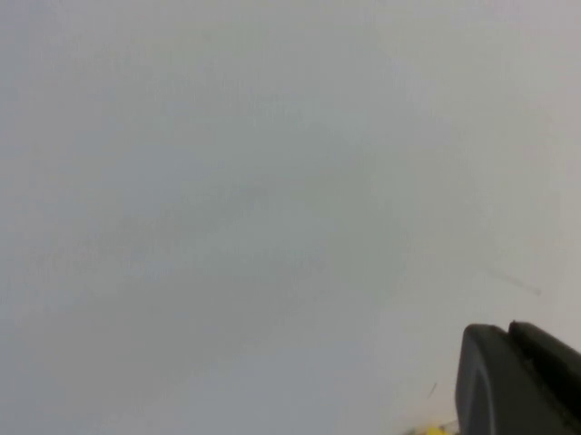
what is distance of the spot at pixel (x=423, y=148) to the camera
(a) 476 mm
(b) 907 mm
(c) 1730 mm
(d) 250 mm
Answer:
a
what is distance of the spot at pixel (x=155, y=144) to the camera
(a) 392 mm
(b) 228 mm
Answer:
a
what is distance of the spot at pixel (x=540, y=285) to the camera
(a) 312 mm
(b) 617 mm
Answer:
b
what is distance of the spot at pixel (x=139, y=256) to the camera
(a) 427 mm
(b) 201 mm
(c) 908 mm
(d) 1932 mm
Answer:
a
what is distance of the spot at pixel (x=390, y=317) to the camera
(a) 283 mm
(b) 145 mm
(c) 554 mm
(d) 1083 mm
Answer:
c
